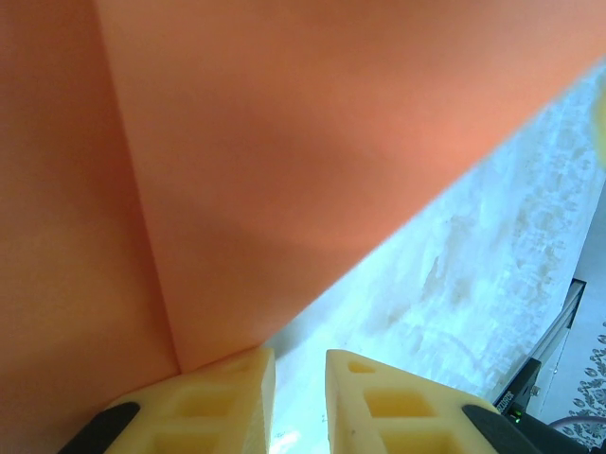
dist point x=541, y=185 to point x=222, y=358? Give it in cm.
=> My estimate is 22.3 cm.
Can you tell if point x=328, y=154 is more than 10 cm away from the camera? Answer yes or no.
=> no
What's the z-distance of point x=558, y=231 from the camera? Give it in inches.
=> Approximately 11.6 in.
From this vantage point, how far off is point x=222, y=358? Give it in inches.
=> Estimated at 3.2 in.
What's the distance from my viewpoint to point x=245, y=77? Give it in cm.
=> Estimated at 6.5 cm.
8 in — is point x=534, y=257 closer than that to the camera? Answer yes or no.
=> no
